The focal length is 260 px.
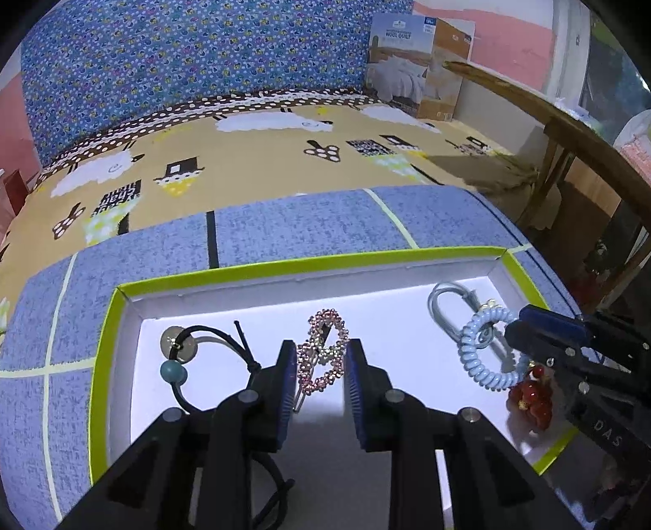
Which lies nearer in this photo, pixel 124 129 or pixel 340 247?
pixel 340 247

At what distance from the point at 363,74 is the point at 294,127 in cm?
81.5

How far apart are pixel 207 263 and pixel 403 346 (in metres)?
0.143

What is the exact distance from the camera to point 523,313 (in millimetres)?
129

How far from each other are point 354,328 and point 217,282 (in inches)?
3.25

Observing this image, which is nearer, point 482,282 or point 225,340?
point 225,340

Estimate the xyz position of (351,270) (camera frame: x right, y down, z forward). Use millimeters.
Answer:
(15, 3, 149)

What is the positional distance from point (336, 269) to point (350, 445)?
96 millimetres

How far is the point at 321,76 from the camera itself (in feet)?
3.313

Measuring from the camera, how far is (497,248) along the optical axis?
0.555ft

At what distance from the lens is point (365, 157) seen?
1.651ft

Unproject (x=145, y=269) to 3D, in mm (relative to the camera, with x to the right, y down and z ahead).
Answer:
(-137, 1, 160)

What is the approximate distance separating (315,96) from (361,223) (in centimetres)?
103.2

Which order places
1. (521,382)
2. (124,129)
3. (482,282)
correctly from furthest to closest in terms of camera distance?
(124,129) > (482,282) > (521,382)

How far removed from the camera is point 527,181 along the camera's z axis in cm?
58.5

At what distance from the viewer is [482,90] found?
84.5cm

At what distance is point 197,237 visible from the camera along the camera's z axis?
0.187 meters

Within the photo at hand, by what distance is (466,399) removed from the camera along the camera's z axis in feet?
0.387

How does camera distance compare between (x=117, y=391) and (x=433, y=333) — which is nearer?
(x=117, y=391)

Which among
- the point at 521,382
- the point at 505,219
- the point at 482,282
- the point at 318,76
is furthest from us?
the point at 318,76

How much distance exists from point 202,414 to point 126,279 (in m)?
0.145

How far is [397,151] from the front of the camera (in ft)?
1.839

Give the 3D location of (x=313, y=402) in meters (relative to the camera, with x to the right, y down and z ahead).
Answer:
(-0.006, 0.068, 0.114)
